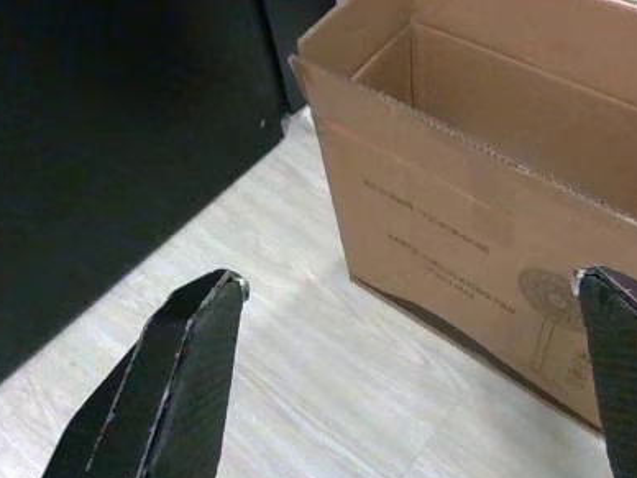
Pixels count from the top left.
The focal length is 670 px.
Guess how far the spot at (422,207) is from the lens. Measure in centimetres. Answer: Looks like 60.4 cm.
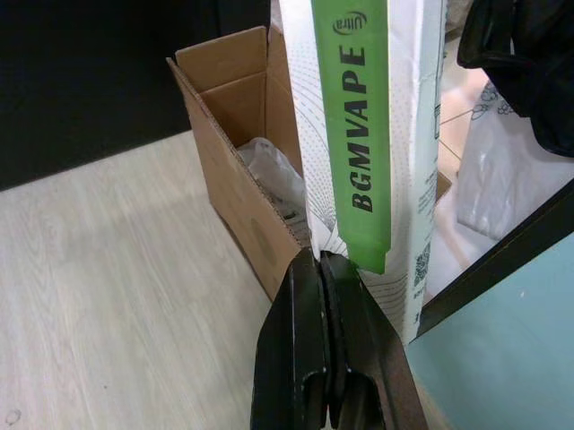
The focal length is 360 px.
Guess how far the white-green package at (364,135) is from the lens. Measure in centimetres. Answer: Looks like 8.1 cm.
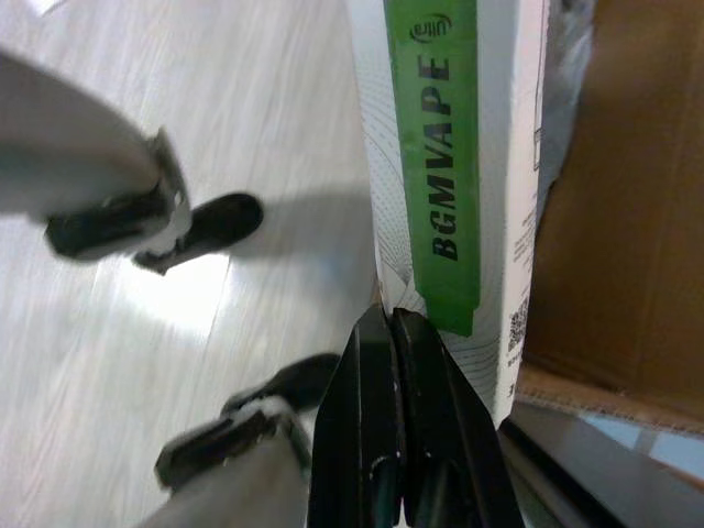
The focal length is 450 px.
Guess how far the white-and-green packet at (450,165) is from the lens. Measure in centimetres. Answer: Looks like 7.9 cm.
